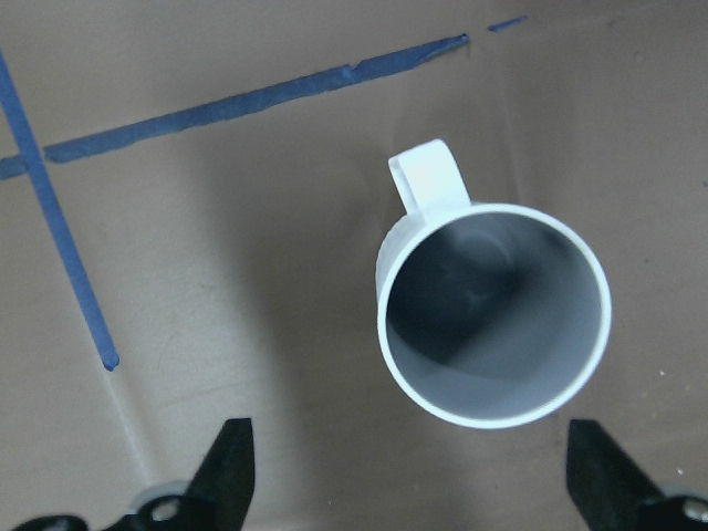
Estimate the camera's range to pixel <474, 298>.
28.2 centimeters.
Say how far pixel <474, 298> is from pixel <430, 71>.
12.0 centimeters.
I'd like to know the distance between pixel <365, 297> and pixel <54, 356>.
17.7 centimeters.
